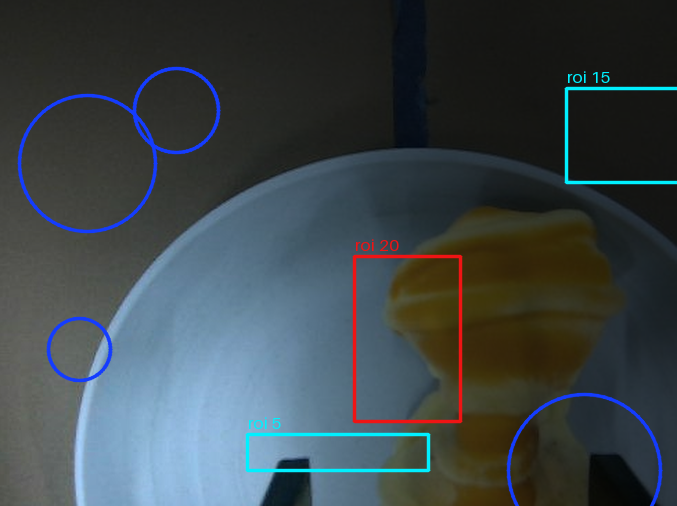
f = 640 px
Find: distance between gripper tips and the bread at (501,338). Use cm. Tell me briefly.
The gap from the gripper tips to the bread at (501,338) is around 4.1 cm.
